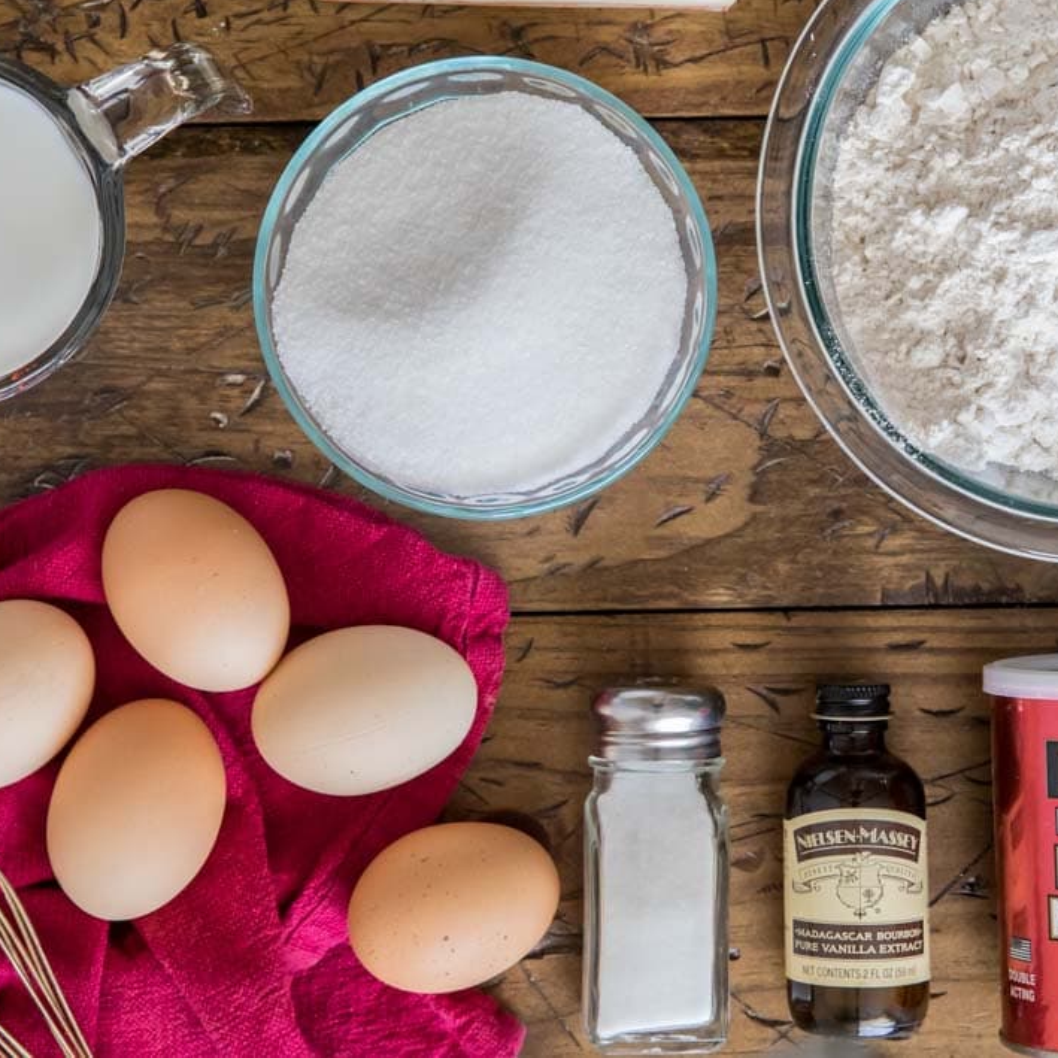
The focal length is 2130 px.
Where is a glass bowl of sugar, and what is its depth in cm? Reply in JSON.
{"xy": [485, 287], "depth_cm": 54.5}
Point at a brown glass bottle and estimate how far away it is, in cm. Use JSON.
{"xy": [855, 878], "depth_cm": 56.8}
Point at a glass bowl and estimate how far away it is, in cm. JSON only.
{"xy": [472, 84], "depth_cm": 58.5}
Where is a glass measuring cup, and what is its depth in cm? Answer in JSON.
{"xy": [87, 139], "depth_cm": 55.5}
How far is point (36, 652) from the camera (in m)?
0.55
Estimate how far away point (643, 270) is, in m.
0.56
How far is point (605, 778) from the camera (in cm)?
58.8
